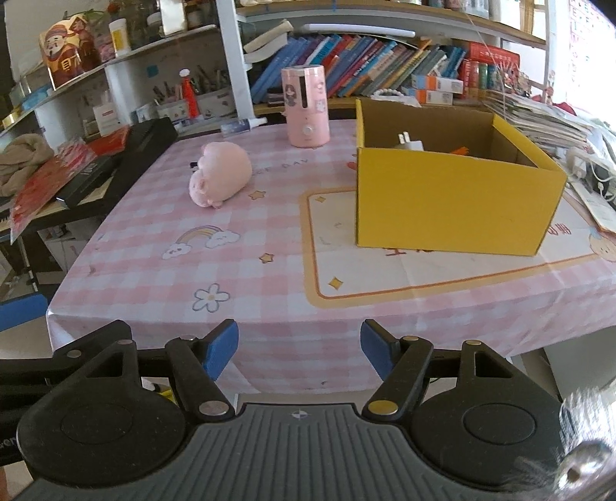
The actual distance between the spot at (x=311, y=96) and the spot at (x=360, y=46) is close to 34.3 centimetres.
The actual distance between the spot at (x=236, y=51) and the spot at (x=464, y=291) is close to 69.7 centimetres.
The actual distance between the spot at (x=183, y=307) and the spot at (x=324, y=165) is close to 33.6 centimetres.
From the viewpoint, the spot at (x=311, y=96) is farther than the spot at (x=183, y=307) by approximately 19.5 centimetres.
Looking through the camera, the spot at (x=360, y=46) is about 61.9 centimetres away.
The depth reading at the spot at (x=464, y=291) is 25.8 centimetres.
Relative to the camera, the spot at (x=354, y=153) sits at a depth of 51.3 centimetres.
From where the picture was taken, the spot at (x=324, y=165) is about 48.3 centimetres away.
